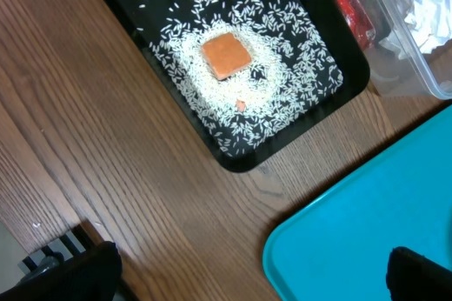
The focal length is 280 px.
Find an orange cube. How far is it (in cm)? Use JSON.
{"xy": [228, 53], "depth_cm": 28.2}
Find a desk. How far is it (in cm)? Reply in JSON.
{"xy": [79, 157], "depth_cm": 29.2}
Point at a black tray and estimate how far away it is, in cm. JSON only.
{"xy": [232, 157], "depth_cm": 31.7}
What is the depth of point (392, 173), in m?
0.357
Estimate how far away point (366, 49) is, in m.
0.307
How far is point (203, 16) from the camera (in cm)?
29.4
